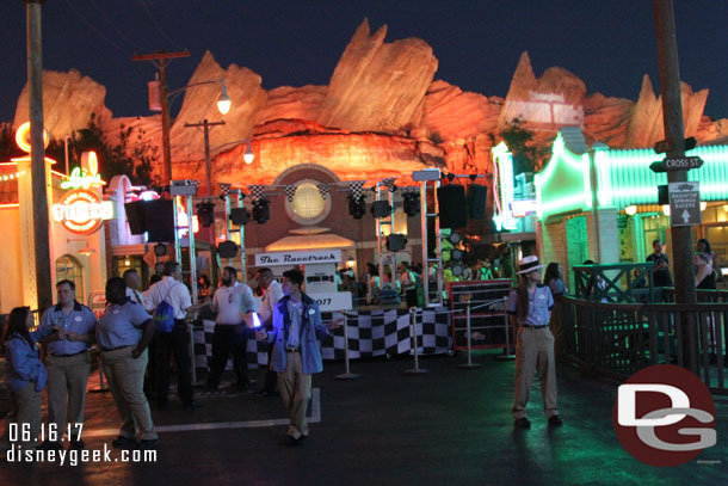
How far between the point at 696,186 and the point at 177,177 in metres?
63.5

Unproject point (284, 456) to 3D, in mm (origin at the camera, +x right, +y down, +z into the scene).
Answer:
(-735, 1978, 6965)

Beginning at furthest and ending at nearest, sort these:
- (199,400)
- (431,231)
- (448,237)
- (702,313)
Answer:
(431,231) → (448,237) → (199,400) → (702,313)

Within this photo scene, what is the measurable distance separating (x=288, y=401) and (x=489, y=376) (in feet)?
15.4

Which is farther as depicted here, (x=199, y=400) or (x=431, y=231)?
(x=431, y=231)

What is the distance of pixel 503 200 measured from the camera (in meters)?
30.6

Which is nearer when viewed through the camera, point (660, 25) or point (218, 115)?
point (660, 25)

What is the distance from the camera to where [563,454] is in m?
6.62

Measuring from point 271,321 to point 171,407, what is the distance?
2322mm

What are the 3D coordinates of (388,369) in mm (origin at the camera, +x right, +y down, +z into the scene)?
(410, 2120, 12609)

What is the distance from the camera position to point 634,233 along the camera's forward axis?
2672 cm

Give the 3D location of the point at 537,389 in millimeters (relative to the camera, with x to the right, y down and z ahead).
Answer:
(2315, 1957, 10031)

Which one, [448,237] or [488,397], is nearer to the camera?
[488,397]

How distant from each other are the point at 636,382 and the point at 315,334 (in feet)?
11.1

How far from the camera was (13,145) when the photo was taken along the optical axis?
1570 inches

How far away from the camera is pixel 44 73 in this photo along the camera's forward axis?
6869 cm

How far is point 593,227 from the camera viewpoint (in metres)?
19.9

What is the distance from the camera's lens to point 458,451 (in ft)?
22.6

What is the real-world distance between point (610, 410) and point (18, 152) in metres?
36.6

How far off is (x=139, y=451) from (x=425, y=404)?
11.6 feet

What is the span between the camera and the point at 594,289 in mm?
11180

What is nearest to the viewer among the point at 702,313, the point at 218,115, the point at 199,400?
the point at 702,313

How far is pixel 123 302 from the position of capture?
24.6 feet
